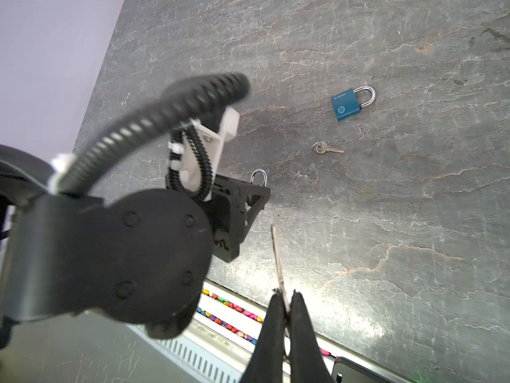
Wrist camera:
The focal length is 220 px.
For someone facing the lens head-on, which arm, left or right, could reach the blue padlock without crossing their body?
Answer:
left
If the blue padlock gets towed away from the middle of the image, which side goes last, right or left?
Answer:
left
